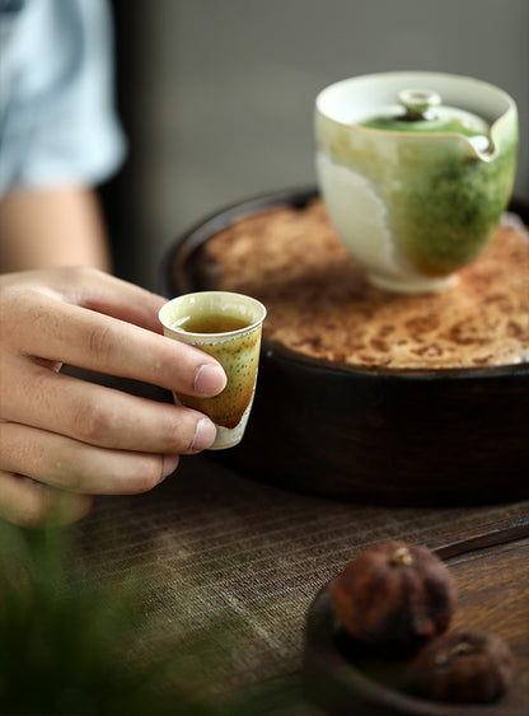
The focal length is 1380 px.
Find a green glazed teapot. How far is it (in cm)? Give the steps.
Pixel: (415, 172)
Edge pixels: (415, 73), (415, 291)
Size in pixels = 291 − 73 = 218 px
Physical size ≈ 9.5 cm
Depth = focal length × physical size ÷ size in pixels = 1380 × 9.5 ÷ 218 = 60.1 cm
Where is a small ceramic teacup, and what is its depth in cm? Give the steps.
Pixel: (228, 346)
Edge pixels: (209, 291), (237, 443)
Size in pixels = √((237 − 209)² + (443 − 291)²) = 155 px
Physical size ≈ 5.8 cm
Depth = focal length × physical size ÷ size in pixels = 1380 × 5.8 ÷ 155 = 51.6 cm
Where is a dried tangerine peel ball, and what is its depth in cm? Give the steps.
Pixel: (394, 595)
Edge pixels: (333, 600), (455, 590)
Size in pixels = √((455 − 333)² + (600 − 590)²) = 122 px
Physical size ≈ 3.9 cm
Depth = focal length × physical size ÷ size in pixels = 1380 × 3.9 ÷ 122 = 44.1 cm
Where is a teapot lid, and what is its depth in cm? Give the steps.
Pixel: (430, 117)
Edge pixels: (359, 122), (488, 127)
Size in pixels = √((488 − 359)² + (127 − 122)²) = 129 px
Physical size ≈ 5.6 cm
Depth = focal length × physical size ÷ size in pixels = 1380 × 5.6 ÷ 129 = 59.9 cm
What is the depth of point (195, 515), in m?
0.561
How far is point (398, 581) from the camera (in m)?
0.439
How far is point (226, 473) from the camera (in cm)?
59.1
